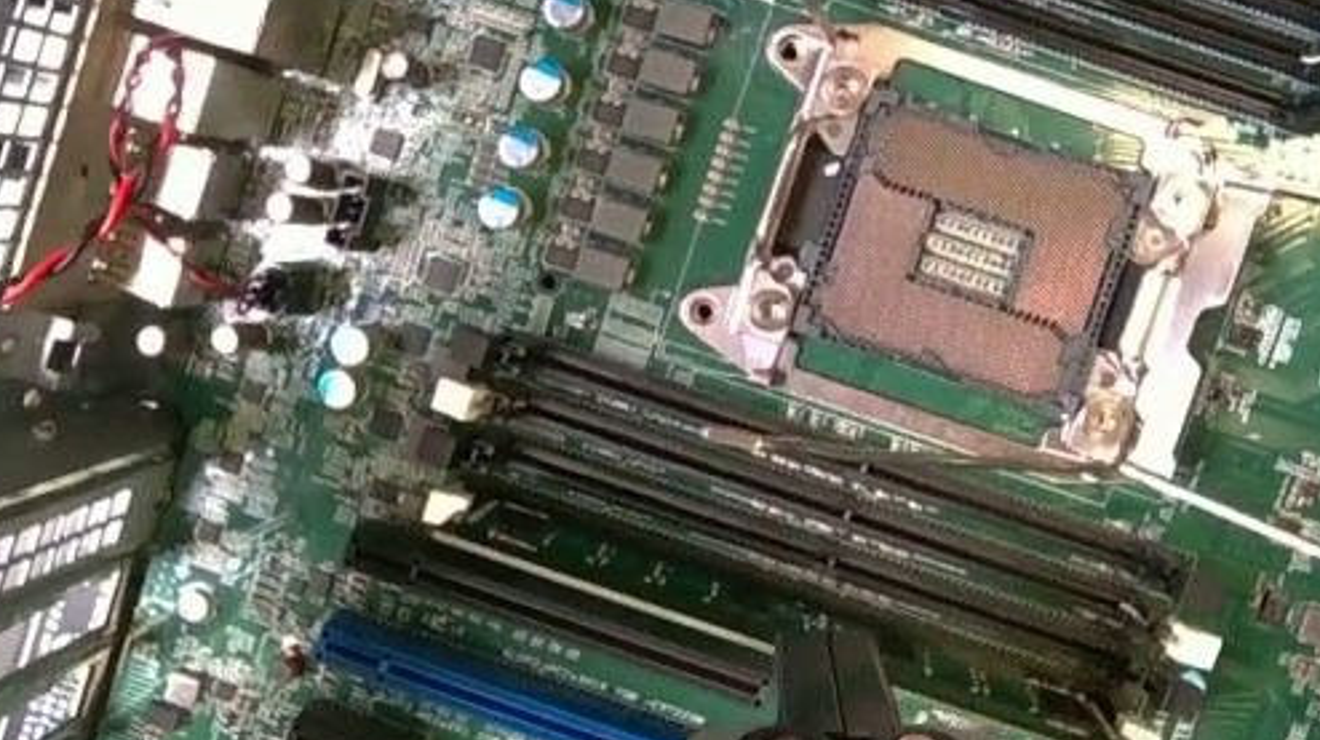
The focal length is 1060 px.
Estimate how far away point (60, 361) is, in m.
0.20
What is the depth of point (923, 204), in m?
0.21
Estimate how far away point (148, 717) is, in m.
0.22
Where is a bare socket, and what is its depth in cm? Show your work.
Pixel: (965, 247)
Edges: (843, 212), (1111, 296)
Apparent span = sqrt((1111 - 843)^2 + (296 - 212)^2) = 281 px
True span: about 5.6 cm
Distance from the camera = focal length * true span / apparent span = 1060 * 5.6 / 281 = 21.1 cm
